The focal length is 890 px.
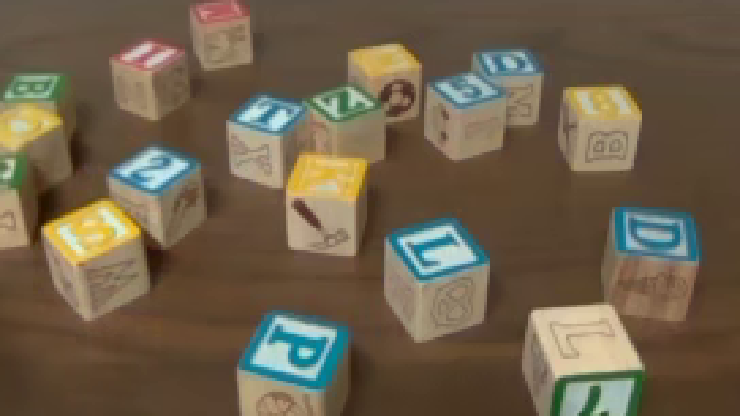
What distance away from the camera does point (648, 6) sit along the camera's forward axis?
0.595 metres

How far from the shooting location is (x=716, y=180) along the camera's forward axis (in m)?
0.431

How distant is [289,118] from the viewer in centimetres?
40.9

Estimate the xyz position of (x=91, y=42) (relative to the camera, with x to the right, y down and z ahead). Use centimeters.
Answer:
(-17.6, -10.5, 54.3)

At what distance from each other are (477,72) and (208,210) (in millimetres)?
161

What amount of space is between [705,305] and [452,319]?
0.105 meters

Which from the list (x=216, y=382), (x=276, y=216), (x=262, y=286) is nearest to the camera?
(x=216, y=382)

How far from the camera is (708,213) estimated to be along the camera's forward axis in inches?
16.16

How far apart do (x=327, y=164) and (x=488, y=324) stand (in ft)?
0.307

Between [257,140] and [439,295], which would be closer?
[439,295]

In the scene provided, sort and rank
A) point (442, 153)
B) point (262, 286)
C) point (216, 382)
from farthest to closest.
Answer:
point (442, 153) > point (262, 286) > point (216, 382)

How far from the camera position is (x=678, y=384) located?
0.328m

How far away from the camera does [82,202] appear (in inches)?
16.16

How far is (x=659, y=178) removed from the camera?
43.2 centimetres

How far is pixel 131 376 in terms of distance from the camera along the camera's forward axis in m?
0.326

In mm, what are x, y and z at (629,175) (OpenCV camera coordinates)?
(125, -16, 434)

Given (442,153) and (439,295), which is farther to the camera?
(442,153)

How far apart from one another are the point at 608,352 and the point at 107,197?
0.237 meters

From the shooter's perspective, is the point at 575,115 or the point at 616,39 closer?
the point at 575,115

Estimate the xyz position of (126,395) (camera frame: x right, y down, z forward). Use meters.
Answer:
(-0.087, 0.067, 0.319)

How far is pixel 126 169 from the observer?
14.82 inches

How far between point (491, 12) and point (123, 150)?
27.0cm

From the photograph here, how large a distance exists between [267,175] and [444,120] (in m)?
0.091
